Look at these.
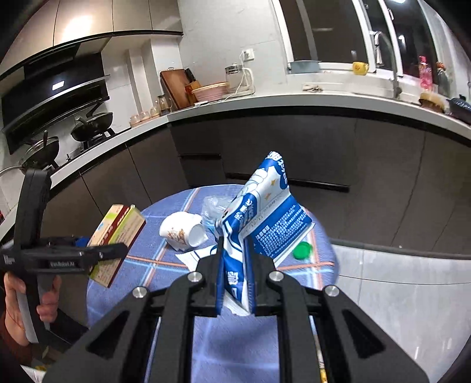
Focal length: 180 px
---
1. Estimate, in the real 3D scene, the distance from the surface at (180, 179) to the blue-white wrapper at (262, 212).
118.5 cm
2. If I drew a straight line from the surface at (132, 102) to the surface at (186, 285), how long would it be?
Best guess: 175.7 cm.
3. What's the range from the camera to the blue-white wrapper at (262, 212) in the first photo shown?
I'd say 12.8 cm.
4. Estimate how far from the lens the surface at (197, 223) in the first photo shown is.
Roughly 35.3 cm.
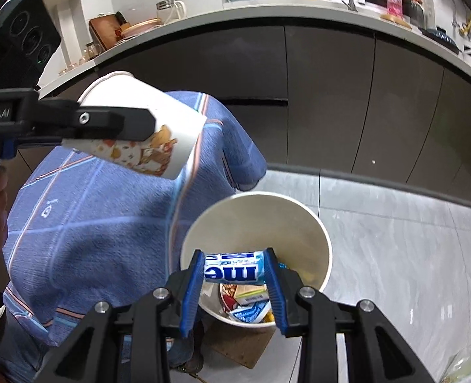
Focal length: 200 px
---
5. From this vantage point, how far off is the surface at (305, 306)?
Its depth is about 6.9 cm.
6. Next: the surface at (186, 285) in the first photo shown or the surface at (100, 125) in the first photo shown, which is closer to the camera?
It's the surface at (186, 285) in the first photo shown.
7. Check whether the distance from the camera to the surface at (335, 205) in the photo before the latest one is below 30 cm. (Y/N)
N.
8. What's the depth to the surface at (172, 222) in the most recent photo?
I'd say 21.4 cm.
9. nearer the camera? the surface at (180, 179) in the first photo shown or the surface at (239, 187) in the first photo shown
Pretty sure it's the surface at (239, 187) in the first photo shown.
